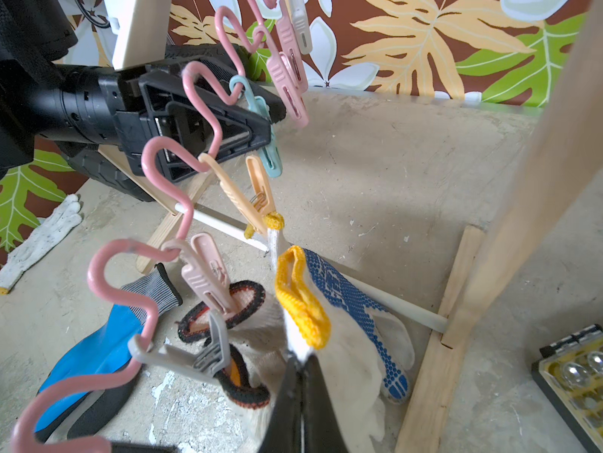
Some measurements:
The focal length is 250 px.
Which is at less depth: point x=461, y=366 or the yellow cuff at x=306, y=311?
Answer: The yellow cuff at x=306, y=311
Of point x=513, y=139 and point x=409, y=376, which sits deeper in the scene?
Answer: Point x=513, y=139
Point x=364, y=176 closer than 0.2 m to the lens?
Answer: No
which one is more distant point x=582, y=345 or point x=238, y=334
Answer: Point x=582, y=345
Tell me the distance between the camera and point x=506, y=140. Round it.
Answer: ~0.34 m
Measure the straight-line distance from point x=461, y=366 to the yellow cuff at x=306, y=311. Round it.
Answer: ~0.23 m
